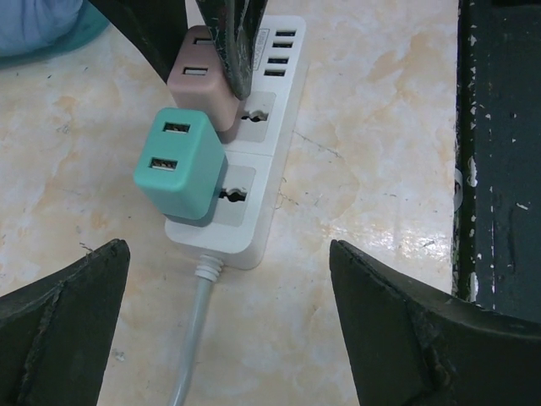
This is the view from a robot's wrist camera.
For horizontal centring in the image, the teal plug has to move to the right.
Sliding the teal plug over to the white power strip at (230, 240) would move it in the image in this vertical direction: down.
